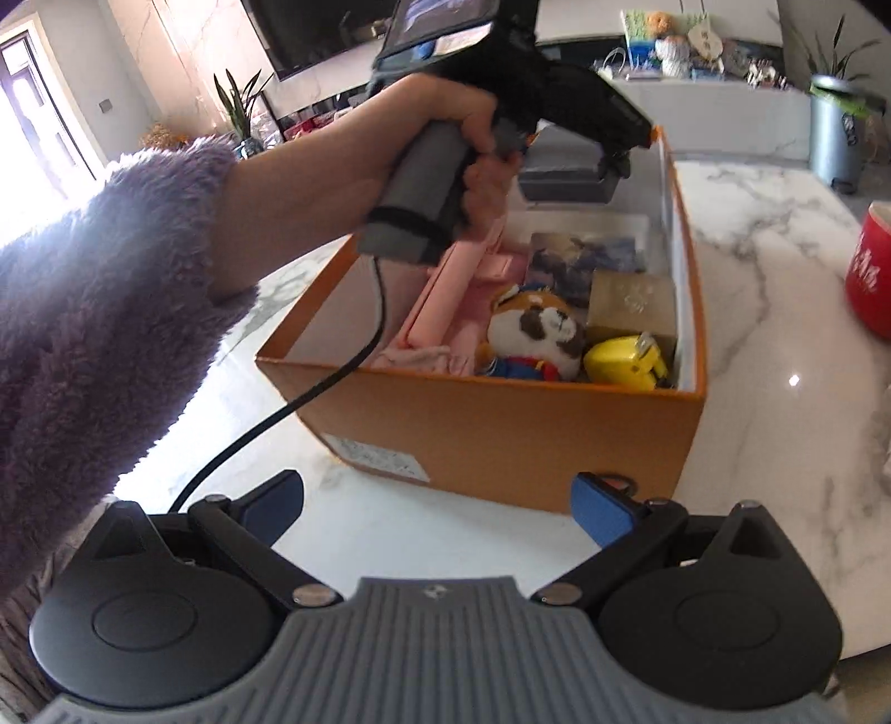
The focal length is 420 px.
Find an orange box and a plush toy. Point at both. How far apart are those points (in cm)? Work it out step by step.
Orange box: at (502, 441), depth ≈ 16.6 cm
Plush toy: at (533, 338), depth ≈ 22.7 cm
Offset in the image plane ≈ 5.4 cm
Depth offset = 22.7 - 16.6 = 6.1 cm
Straight-line distance = √(offset in the image plane² + depth offset²) = √(5.4² + 6.1²) = 8.1 cm
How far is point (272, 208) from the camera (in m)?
0.16
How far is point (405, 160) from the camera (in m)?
0.17
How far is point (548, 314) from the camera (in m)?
0.23
